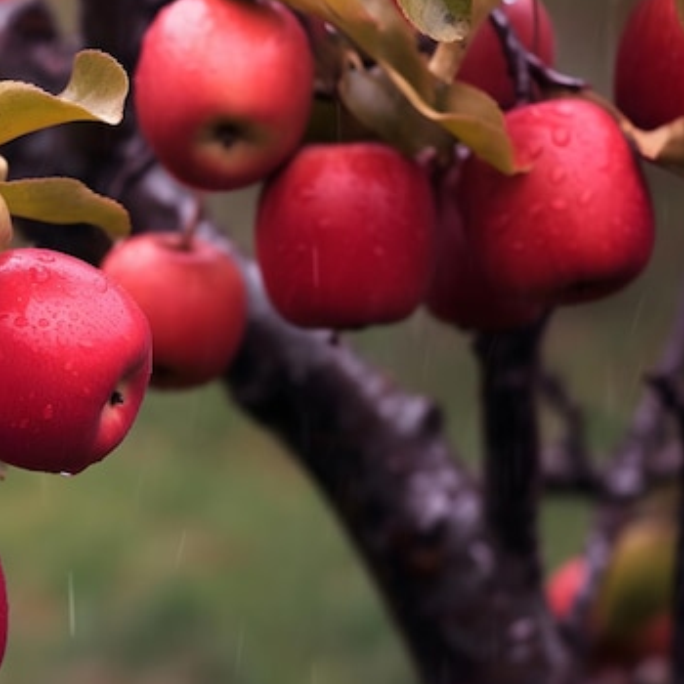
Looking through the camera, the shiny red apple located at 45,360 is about 87.3 centimetres away.
